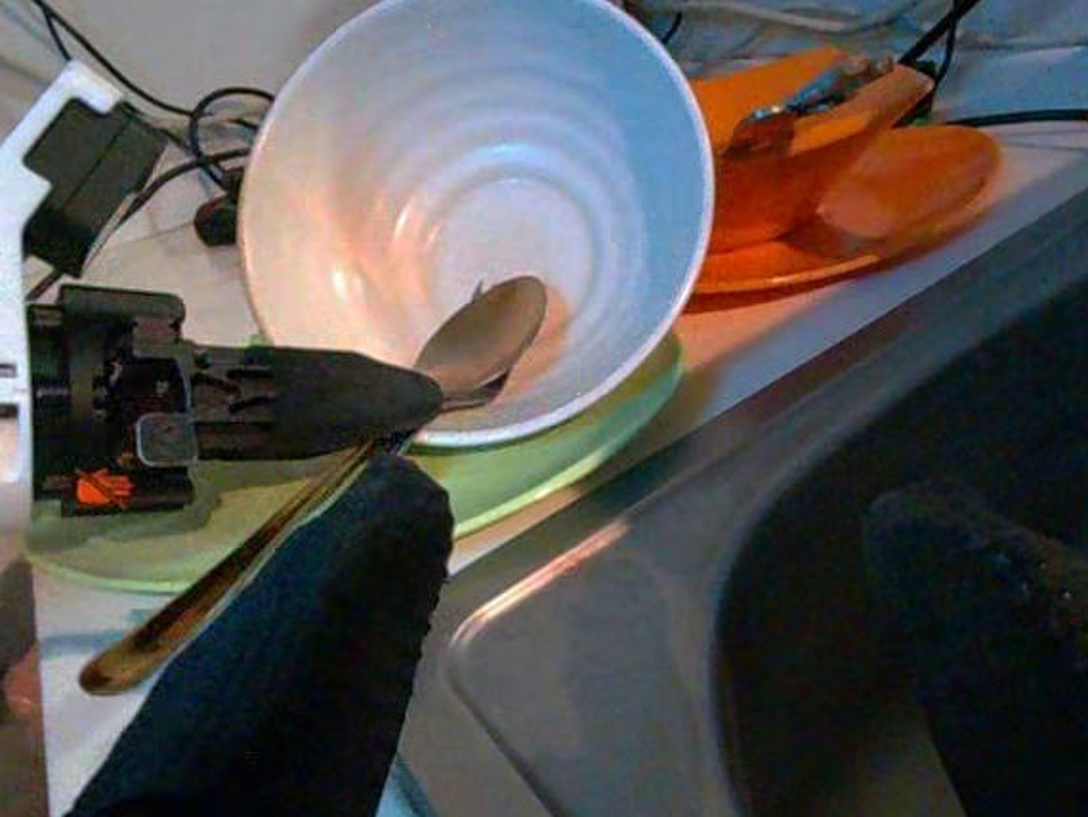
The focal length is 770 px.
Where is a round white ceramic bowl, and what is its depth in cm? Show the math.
Location: (460, 146)
Edges: (241, 222), (709, 222)
Apparent size = 709 - 241 = 468 px
Actual size: about 16.0 cm
Distance from the camera = focal length * actual size / apparent size = 770 * 16.0 / 468 = 26.3 cm
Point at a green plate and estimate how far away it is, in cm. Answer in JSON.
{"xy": [149, 552], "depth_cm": 22.4}
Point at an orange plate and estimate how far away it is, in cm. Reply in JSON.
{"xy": [905, 197], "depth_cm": 34.5}
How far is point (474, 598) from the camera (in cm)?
19.6
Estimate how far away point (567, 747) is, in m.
0.155
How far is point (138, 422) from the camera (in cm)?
18.3
